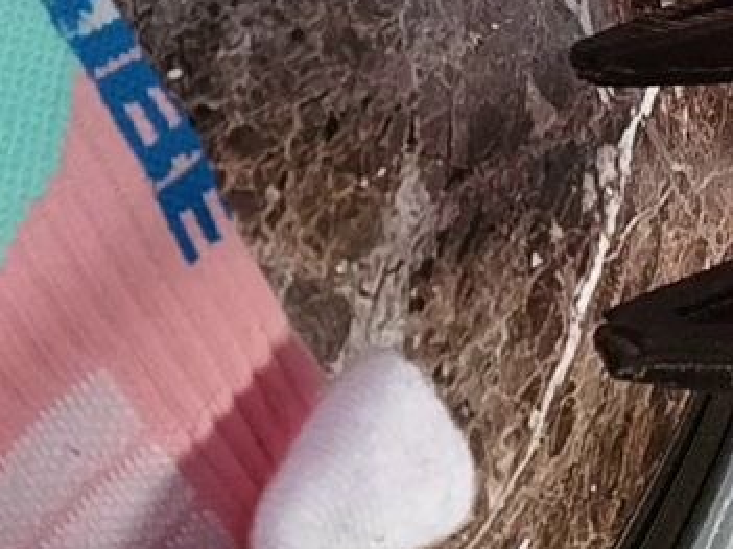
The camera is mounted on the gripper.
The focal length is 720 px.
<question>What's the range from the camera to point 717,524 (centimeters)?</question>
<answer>25.6 cm</answer>
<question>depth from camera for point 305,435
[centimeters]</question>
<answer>9.5 cm</answer>
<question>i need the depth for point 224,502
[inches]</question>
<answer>3.8 in</answer>
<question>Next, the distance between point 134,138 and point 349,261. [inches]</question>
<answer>2.1 in</answer>
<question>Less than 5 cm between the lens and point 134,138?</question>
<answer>no</answer>
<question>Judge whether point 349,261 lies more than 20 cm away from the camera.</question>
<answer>no</answer>
